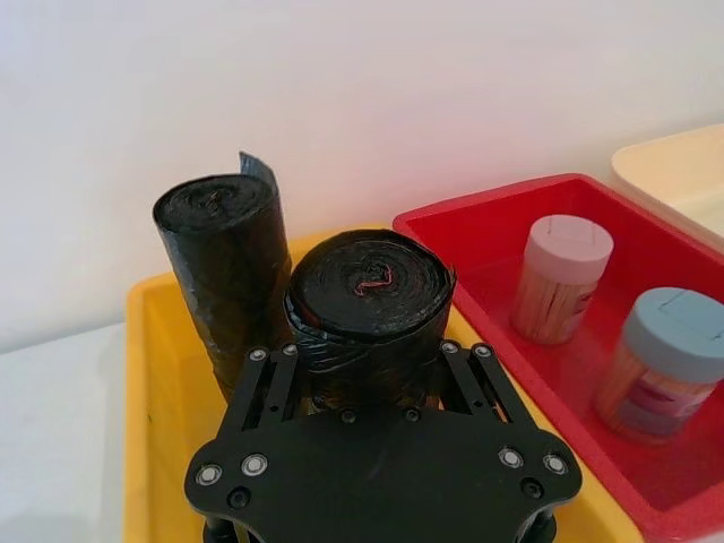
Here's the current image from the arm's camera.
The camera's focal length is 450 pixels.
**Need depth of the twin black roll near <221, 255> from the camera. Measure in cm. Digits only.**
17.5

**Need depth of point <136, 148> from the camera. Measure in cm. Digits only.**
31.7

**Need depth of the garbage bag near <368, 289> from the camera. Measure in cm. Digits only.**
13.9

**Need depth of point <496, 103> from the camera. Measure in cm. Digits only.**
39.6

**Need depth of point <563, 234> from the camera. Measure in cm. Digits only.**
30.9

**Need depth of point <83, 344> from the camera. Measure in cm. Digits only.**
37.5

